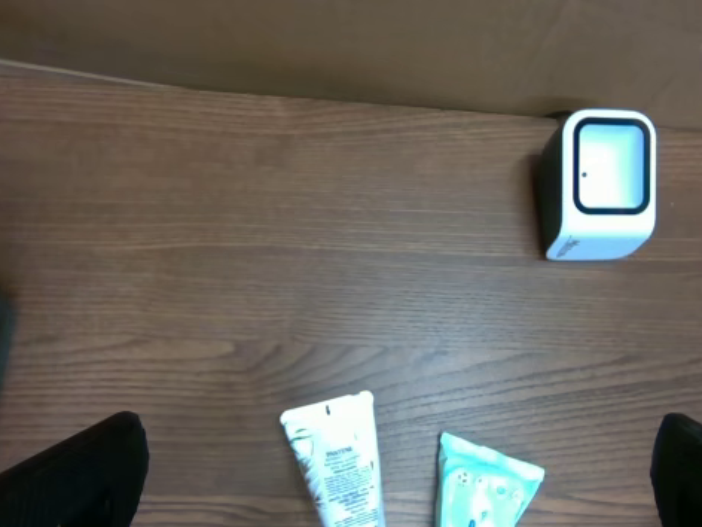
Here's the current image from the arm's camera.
How far ahead, along the approach direction, is the teal packet from the gripper fingers? Use a full sentence.
Projected onto the approach axis, the distance from the fingertips to the teal packet comes to 20.2 centimeters.
How far forward until the jaws are level with the tube at (327, 426)? Use a full sentence.
In the gripper's forward direction, the gap from the tips to the tube at (327, 426) measures 21.9 centimeters.
For alignment with the teal packet, is a left correction of the hand required?
No.
